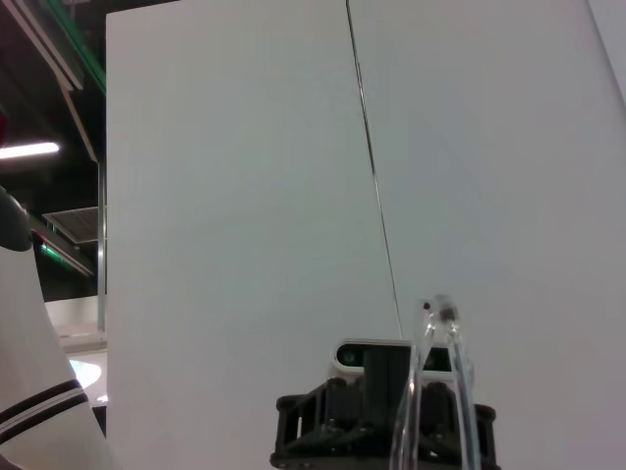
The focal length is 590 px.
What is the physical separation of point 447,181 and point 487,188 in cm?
5.7

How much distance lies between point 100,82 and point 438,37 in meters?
3.428

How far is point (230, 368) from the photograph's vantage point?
0.784 metres

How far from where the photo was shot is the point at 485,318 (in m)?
0.785

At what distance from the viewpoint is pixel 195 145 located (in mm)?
905

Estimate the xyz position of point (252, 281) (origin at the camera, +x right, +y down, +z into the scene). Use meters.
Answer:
(-0.084, 0.065, 0.822)

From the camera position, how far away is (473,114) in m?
0.876

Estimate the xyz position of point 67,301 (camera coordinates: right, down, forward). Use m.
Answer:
(-2.210, 0.598, 5.428)

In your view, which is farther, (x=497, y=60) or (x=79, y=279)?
(x=79, y=279)

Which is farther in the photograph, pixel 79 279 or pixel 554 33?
pixel 79 279

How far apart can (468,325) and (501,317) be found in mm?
46

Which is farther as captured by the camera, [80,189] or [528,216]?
[80,189]

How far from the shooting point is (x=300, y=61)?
93.5cm

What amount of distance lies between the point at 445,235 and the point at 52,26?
3264mm

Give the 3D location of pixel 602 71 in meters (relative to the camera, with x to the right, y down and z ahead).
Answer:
(0.421, -0.238, 0.869)

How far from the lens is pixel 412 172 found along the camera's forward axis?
0.859 meters

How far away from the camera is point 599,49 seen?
2.911 feet

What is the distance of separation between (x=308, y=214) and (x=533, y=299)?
12.82 inches

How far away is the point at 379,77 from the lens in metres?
0.912

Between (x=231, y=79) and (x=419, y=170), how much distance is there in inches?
12.96

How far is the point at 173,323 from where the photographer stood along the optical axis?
31.92 inches
